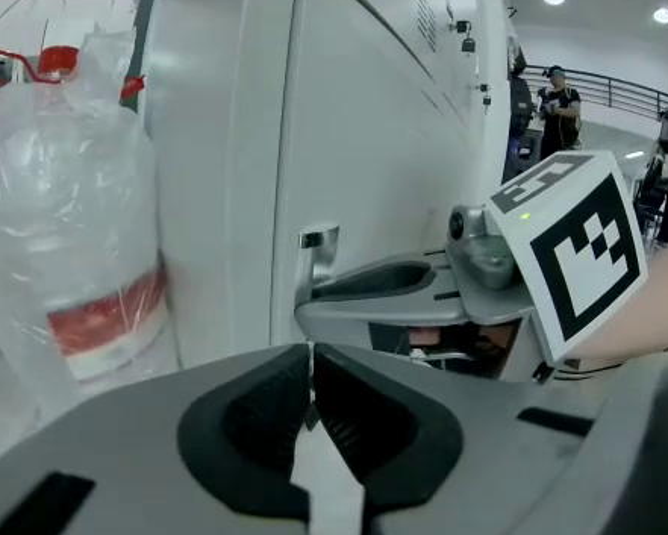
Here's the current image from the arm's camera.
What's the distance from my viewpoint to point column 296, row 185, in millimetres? 135mm.
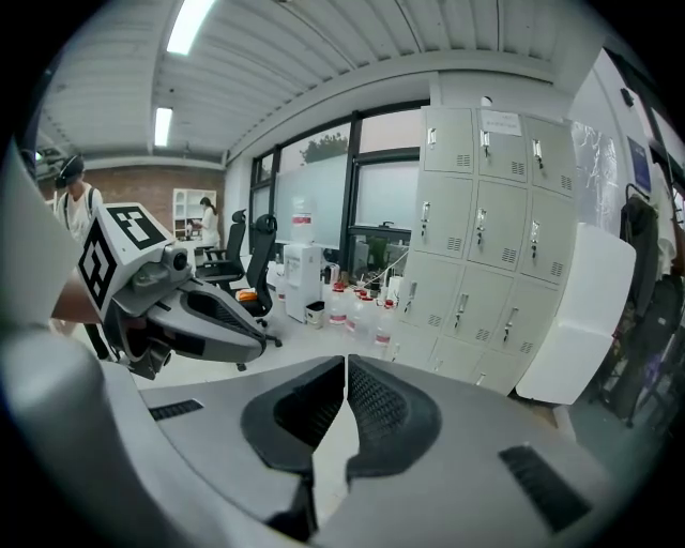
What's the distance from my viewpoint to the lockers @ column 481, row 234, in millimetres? 680mm.
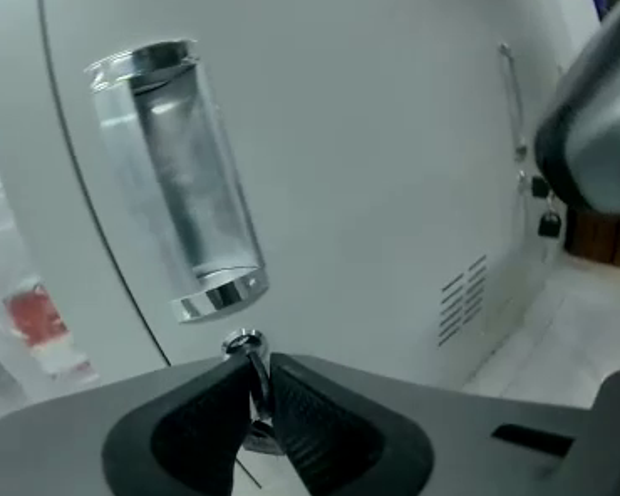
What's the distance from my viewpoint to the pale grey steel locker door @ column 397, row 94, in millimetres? 127mm.
